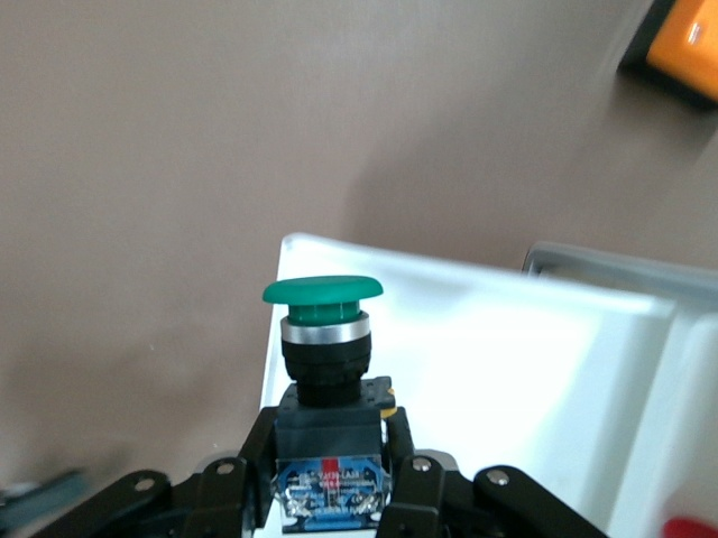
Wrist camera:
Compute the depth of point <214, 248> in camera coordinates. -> Approximately 31.6 cm
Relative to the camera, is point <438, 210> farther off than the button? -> Yep
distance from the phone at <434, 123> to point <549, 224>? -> I can't tell, because I don't see any phone.
